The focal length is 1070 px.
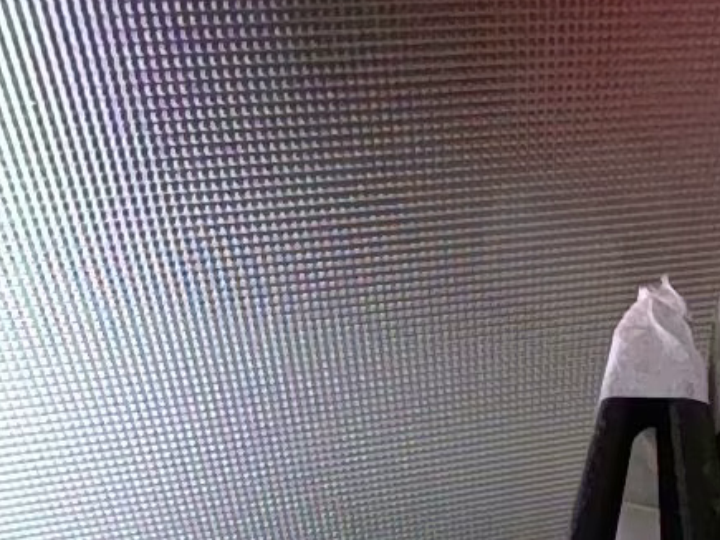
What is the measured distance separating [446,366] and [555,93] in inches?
3.31

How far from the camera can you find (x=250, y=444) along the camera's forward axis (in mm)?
312

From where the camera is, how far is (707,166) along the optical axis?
0.266 metres

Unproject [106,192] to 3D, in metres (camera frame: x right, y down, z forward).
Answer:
(-0.056, -0.017, 0.269)

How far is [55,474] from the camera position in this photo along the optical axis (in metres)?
0.316

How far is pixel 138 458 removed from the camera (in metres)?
0.313

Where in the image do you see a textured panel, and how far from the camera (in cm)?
[211, 269], 28.1 cm

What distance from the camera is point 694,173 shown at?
0.267 m

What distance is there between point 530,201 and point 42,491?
0.159 meters

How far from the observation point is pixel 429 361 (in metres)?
0.297

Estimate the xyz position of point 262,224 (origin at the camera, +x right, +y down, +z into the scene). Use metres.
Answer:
(-0.022, -0.011, 0.274)

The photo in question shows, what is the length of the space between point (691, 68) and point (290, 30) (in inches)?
3.66

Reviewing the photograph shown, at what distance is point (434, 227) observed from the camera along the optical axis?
275 mm

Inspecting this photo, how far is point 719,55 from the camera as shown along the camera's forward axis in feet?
0.822
